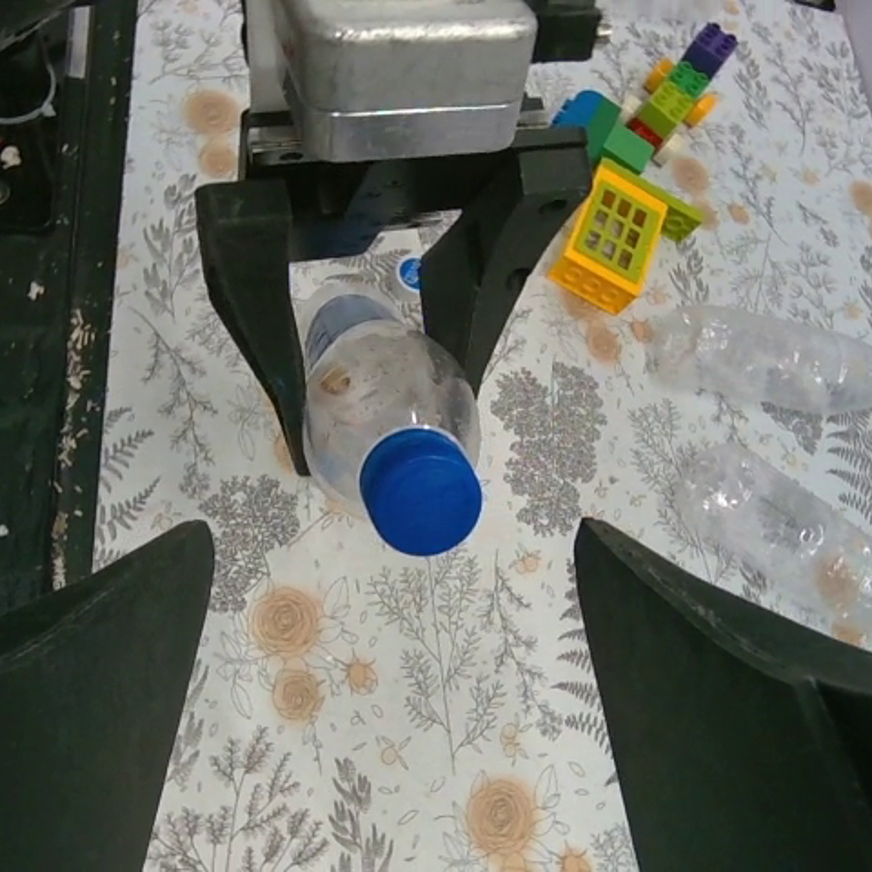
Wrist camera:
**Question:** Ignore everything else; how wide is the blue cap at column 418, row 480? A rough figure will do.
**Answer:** The blue cap at column 418, row 480: about 1in.

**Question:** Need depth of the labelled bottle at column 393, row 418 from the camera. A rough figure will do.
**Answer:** Roughly 8in.

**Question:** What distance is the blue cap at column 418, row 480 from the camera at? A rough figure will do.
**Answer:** Roughly 7in from the viewpoint.

